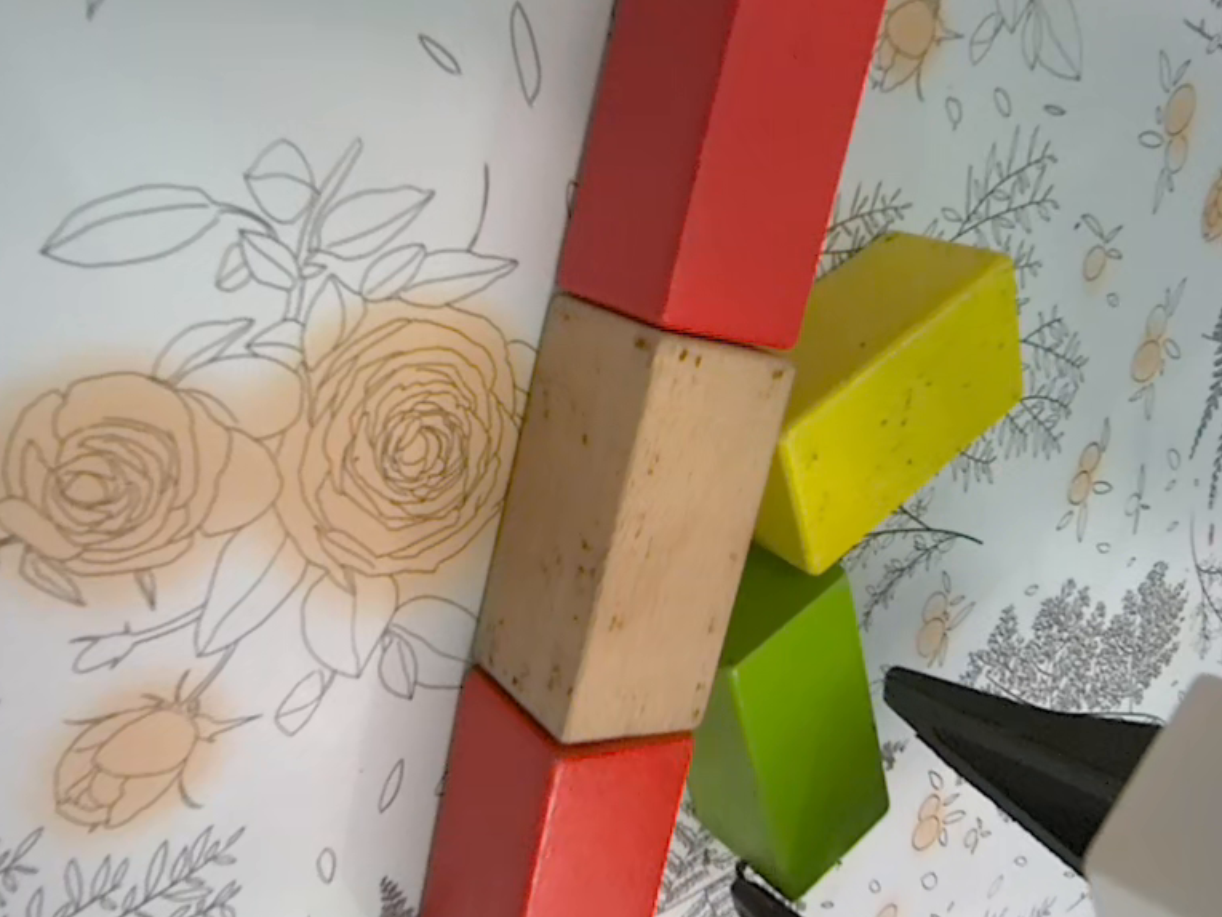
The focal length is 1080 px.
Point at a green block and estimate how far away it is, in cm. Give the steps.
Position in the image: (784, 788)
Edges: (767, 879), (834, 567)
Span in the image = sqrt((834 - 767)^2 + (879 - 567)^2) = 319 px
Actual span: about 6.1 cm
Depth = focal length * actual span / span in the image = 1080 * 6.1 / 319 = 20.7 cm
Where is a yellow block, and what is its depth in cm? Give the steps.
Position in the image: (912, 340)
Edges: (874, 527), (935, 241)
Span in the image = sqrt((935 - 874)^2 + (527 - 241)^2) = 292 px
Actual span: about 5.2 cm
Depth = focal length * actual span / span in the image = 1080 * 5.2 / 292 = 19.2 cm
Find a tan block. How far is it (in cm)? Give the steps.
Position in the image: (645, 447)
Edges: (565, 741), (674, 334)
Span in the image = sqrt((674 - 565)^2 + (741 - 334)^2) = 421 px
Actual span: about 5.9 cm
Depth = focal length * actual span / span in the image = 1080 * 5.9 / 421 = 15.1 cm
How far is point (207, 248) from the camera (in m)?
0.139
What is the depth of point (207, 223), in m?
0.138
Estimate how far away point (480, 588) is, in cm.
18.1
